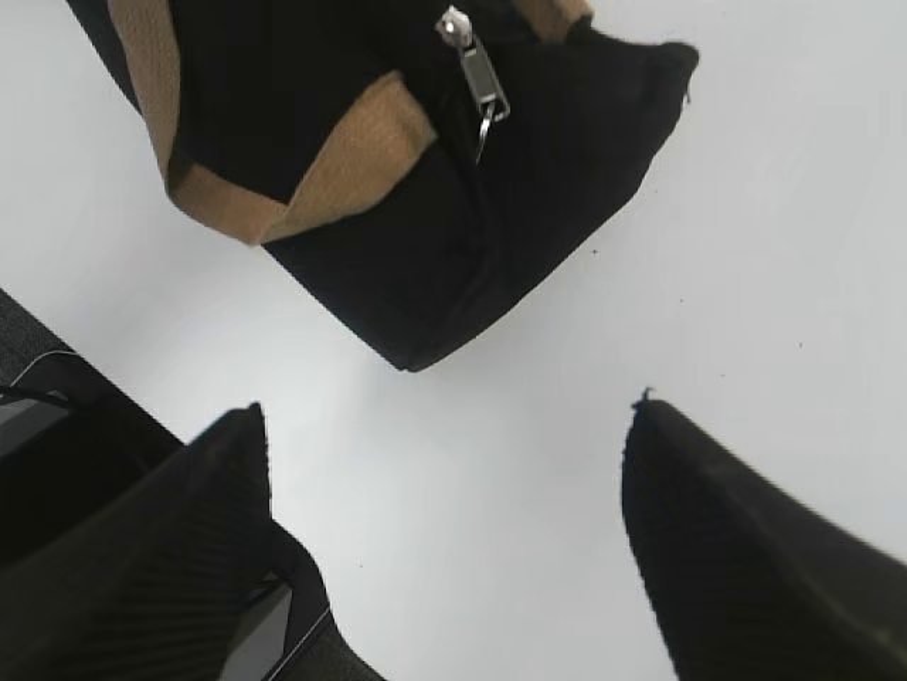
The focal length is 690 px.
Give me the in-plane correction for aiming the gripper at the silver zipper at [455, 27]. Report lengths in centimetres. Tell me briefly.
Move the gripper 0.4 centimetres to the right and 6.5 centimetres up.

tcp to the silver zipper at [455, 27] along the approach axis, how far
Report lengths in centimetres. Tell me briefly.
11.1 centimetres from the fingertips.

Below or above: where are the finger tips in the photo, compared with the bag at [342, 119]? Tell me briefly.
In the photo, the finger tips are below the bag at [342, 119].

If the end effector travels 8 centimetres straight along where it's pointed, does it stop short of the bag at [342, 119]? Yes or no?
yes

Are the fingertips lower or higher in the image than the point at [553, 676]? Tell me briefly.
In the image, the fingertips appear higher than the point at [553, 676].

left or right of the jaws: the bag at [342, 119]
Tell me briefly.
Left!

